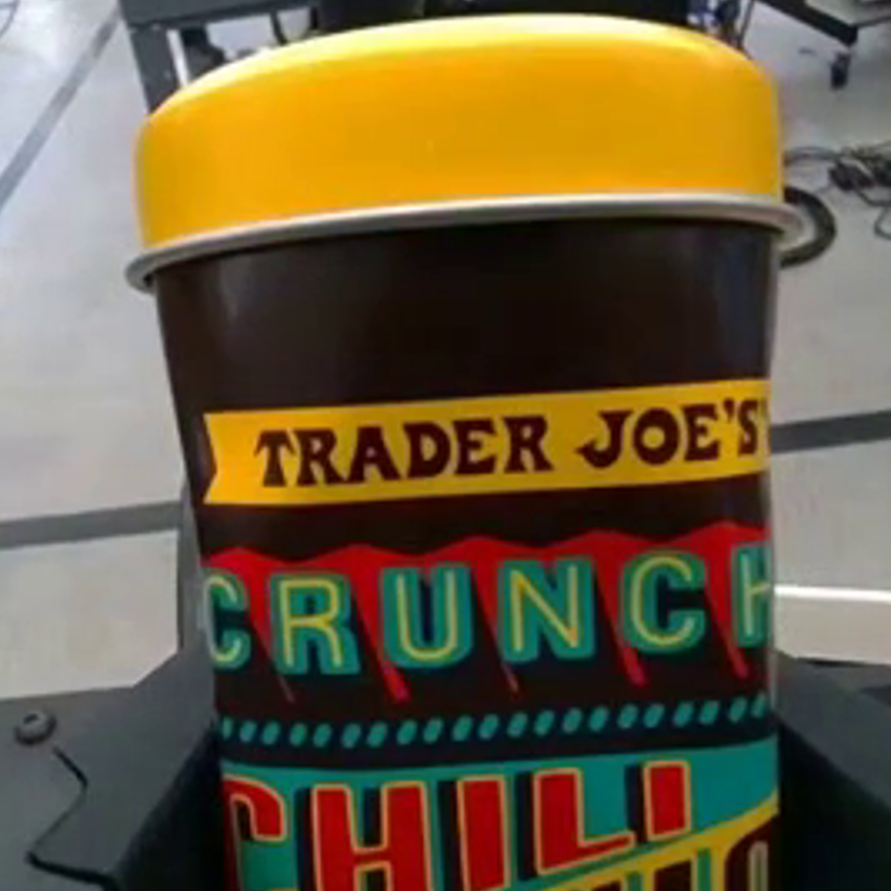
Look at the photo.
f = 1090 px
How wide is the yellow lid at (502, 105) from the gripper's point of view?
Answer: 0.011 m.
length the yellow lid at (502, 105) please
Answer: 0.043 m.
